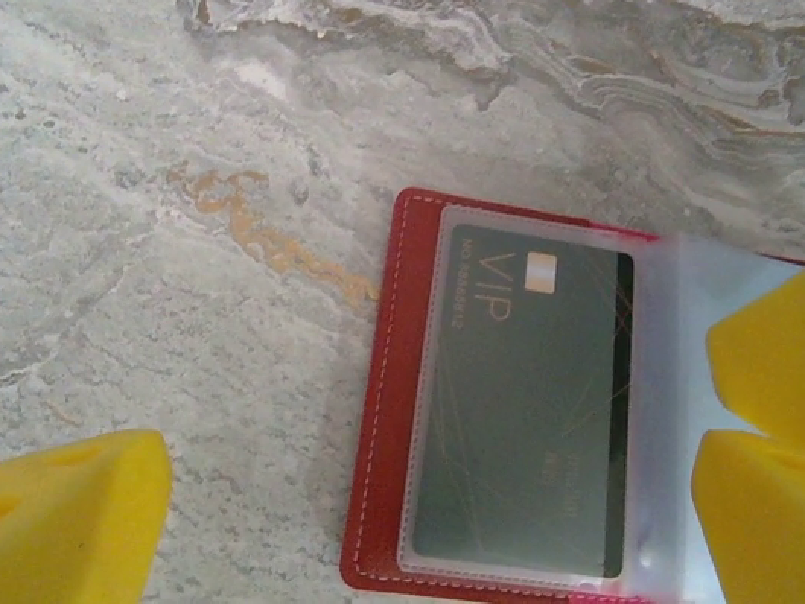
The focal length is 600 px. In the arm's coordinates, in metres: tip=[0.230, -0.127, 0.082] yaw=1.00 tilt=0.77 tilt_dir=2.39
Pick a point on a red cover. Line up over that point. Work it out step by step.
Red cover: at (370, 565)
Spot straight below the gripper: (389, 451)
Error right in the picture ~ -0.003 m
Error up in the picture ~ -0.026 m
Picture right, in the arm's axes = (cos(yaw), sin(yaw)) = (cos(1.00), sin(1.00)) = (0.540, 0.841)
Picture up, in the arm's axes = (-sin(yaw), cos(yaw)) = (-0.841, 0.540)
Move = error right * picture right + error up * picture up = -0.003 * (0.540, 0.841) + (-0.026) * (-0.841, 0.540) = (0.020, -0.017) m
Goal = tip + move = (0.230, -0.127) + (0.020, -0.017) = (0.250, -0.144) m
Length of the move = sqrt(0.020**2 + (-0.017)**2) = 0.026 m
Lined up to begin with (within 0.02 m)? 0.026 >= 0.02, so no
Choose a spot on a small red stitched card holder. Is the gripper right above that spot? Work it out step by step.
Small red stitched card holder: at (522, 473)
Spot straight below the gripper: (389, 451)
Error right in the picture ~ 0.034 m
Error up in the picture ~ -0.005 m
Picture right, in the arm's axes = (cos(yaw), sin(yaw)) = (cos(1.00), sin(1.00)) = (0.540, 0.841)
Picture up, in the arm's axes = (-sin(yaw), cos(yaw)) = (-0.841, 0.540)
Move = error right * picture right + error up * picture up = 0.034 * (0.540, 0.841) + (-0.005) * (-0.841, 0.540) = (0.023, 0.026) m
Goal = tip + move = (0.230, -0.127) + (0.023, 0.026) = (0.253, -0.101) m
Length of the move = sqrt(0.023**2 + 0.026**2) = 0.035 m
Lined up (within 0.02 m)? 0.035 >= 0.02, so no
